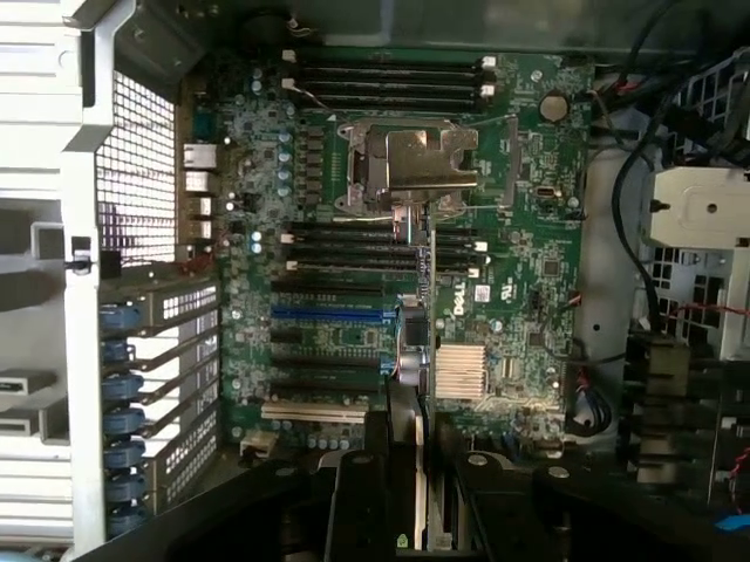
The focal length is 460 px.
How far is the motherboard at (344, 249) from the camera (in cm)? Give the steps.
Physical span ≈ 28.7 cm
Edge pixels: (216, 247), (579, 253)
Span in the image = √((579 − 216)² + (253 − 247)²) = 363 px
Distance from the camera = focal length × physical span / span in the image = 460 × 28.7 / 363 = 36.4 cm
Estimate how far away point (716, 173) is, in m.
0.269
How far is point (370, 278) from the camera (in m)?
0.367
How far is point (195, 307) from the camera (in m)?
0.324
